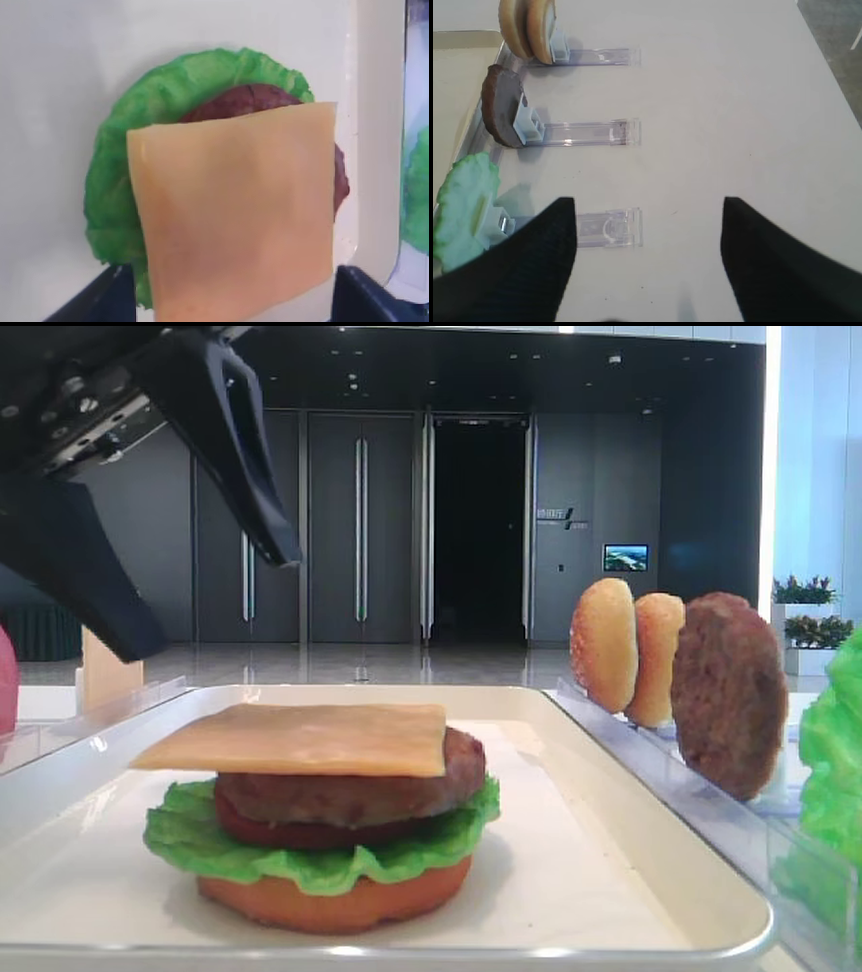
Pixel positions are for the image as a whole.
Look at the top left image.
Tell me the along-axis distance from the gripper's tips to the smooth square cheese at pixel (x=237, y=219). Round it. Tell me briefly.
Roughly 4 cm ahead of the tips.
